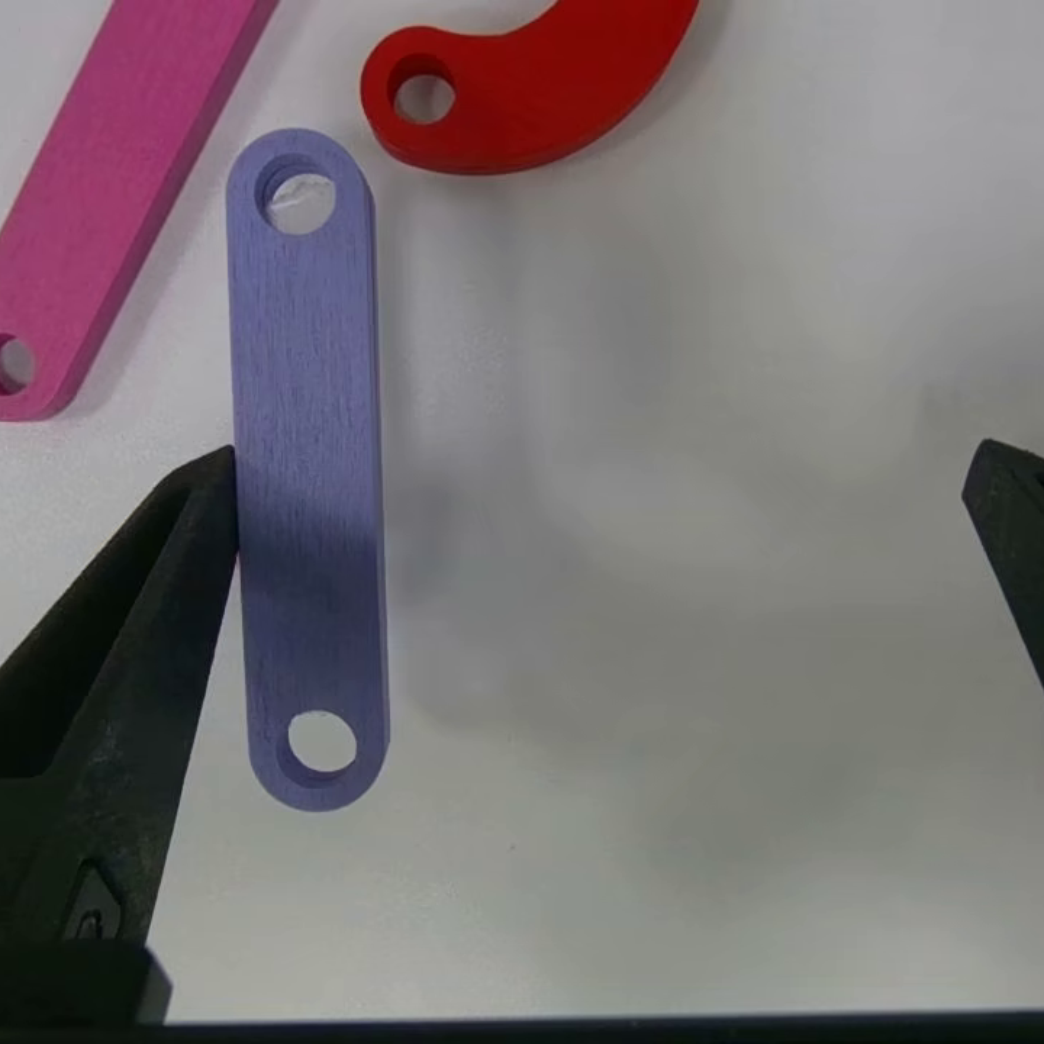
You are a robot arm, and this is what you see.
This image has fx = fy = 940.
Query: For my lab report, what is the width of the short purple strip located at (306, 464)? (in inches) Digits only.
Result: 0.8
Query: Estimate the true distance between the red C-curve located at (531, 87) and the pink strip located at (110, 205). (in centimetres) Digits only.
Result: 6.4
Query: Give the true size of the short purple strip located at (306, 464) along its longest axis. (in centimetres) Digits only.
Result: 8.6
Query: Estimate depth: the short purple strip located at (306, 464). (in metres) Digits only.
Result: 0.120
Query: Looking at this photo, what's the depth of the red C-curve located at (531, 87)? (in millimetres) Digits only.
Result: 137
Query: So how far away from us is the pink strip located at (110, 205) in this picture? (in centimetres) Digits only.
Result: 13.6
